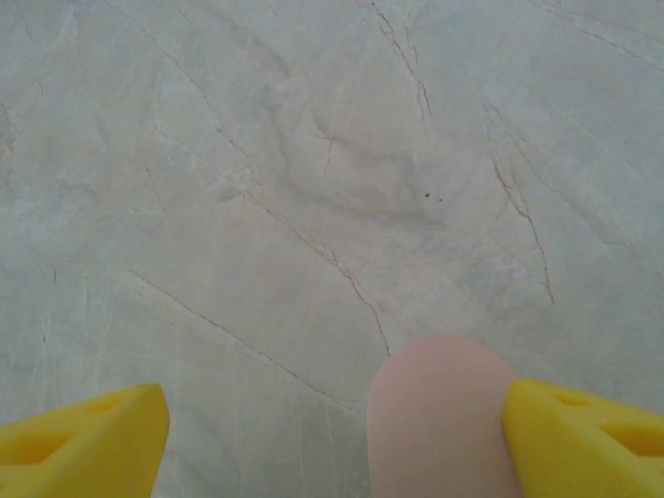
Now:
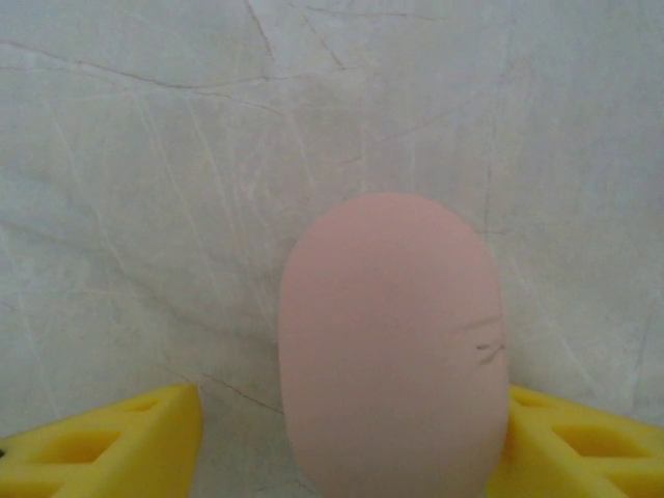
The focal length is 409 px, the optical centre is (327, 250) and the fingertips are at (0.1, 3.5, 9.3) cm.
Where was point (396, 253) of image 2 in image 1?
out of view
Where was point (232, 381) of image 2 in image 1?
out of view
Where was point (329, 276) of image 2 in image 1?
out of view
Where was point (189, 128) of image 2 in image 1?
[322, 426]
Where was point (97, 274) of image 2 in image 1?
out of view
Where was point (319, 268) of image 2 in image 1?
out of view
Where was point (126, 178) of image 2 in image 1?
[268, 452]
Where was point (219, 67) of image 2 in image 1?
[355, 386]
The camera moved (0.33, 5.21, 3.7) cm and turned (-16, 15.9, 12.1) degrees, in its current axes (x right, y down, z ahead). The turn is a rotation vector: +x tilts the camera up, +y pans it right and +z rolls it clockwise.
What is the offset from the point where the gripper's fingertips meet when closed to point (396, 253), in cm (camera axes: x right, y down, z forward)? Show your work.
Match in image 1: out of view, so can't triangulate
Estimated depth ~ 7.3 cm
Right of the camera = (x - centre x) * depth / focal length = (396 - 327) * 7.3 / 409 = 1.2 cm
Down from the camera = (y - centre y) * depth / focal length = (253 - 250) * 7.3 / 409 = 0.1 cm
Offset = (right, down, depth) - fingertips = (1.2, 0.1, 7.3) - (0.1, 3.5, 9.3) = (1.1, -3.4, -2.0) cm
Between the fingers? no
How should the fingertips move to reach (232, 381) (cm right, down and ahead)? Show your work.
Match in image 1: out of view, so can't triangulate
Estimated depth ~ 9.8 cm
Right of the camera = (x - centre x) * depth / focal length = (232 - 327) * 9.8 / 409 = -2.3 cm
Down from the camera = (y - centre y) * depth / focal length = (381 - 250) * 9.8 / 409 = 3.1 cm
Offset = (right, down, depth) - fingertips = (-2.3, 3.1, 9.8) - (0.1, 3.5, 9.3) = (-2.4, -0.4, 0.5) cm
Between the fingers? maybe
